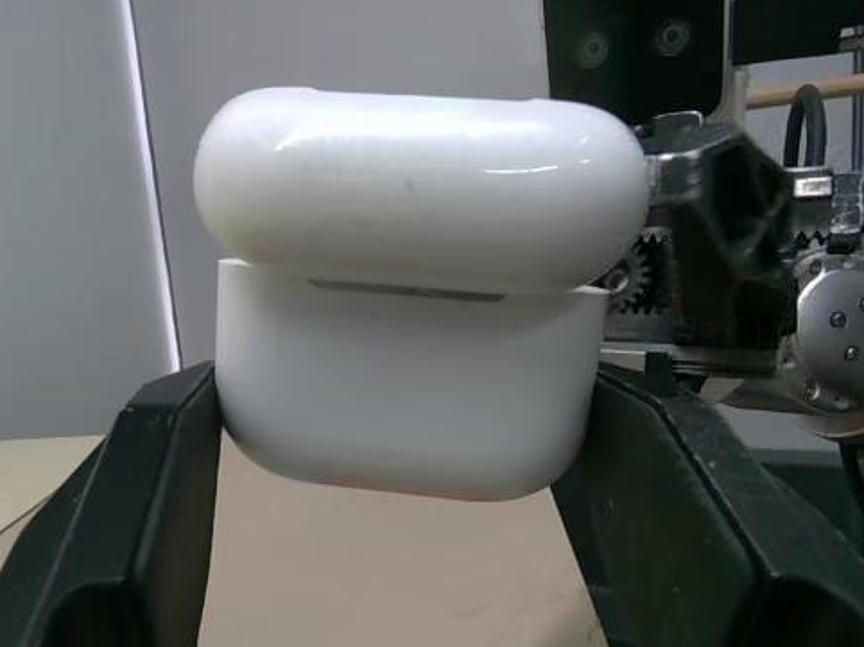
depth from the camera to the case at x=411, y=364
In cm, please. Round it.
9 centimeters
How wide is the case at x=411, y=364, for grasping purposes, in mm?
48 millimeters
